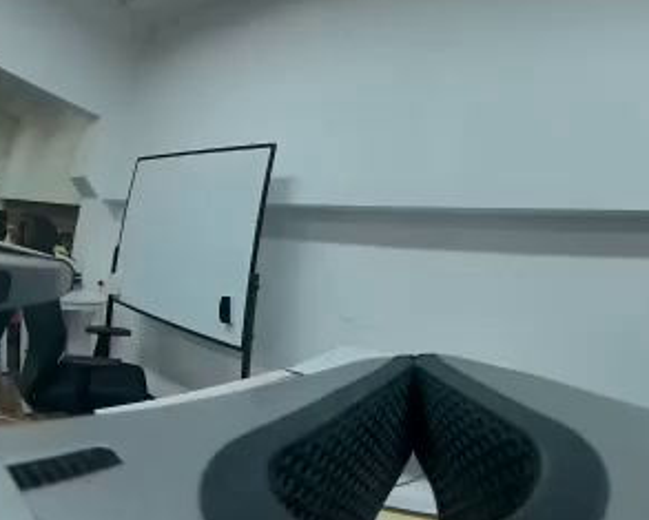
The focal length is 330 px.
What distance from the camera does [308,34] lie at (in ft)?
5.499

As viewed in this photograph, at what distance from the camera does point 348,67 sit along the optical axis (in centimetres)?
149.8

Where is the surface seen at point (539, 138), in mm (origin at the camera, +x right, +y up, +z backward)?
(777, 441, -1001)

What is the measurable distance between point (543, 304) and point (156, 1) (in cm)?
354.4

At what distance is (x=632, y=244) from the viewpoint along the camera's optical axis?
0.904 metres

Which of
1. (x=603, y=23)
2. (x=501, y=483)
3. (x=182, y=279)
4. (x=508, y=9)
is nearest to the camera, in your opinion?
(x=501, y=483)

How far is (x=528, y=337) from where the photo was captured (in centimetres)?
111.8

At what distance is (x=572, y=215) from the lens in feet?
3.369

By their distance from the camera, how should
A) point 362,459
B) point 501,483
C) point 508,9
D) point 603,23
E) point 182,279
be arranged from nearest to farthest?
point 501,483 < point 362,459 < point 603,23 < point 508,9 < point 182,279

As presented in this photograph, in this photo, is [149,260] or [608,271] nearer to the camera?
[608,271]

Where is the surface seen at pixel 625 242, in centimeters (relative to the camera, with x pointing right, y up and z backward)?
(109.9, 2.5, -91.9)

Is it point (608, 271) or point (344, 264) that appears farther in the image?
point (344, 264)

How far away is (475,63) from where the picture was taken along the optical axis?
3.775 feet

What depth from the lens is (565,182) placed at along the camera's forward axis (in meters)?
0.945

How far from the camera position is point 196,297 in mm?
1643

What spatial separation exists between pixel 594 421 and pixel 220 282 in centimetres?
159.0

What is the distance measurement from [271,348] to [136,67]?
285.4cm

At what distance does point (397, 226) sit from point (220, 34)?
1.970 metres

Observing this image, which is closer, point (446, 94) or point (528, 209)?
point (528, 209)

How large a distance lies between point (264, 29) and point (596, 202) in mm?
2125

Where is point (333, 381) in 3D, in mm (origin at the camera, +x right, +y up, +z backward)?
(2, -35, -99)

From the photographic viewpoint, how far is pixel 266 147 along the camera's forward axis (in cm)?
149.7

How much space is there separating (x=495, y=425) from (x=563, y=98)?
1.378m
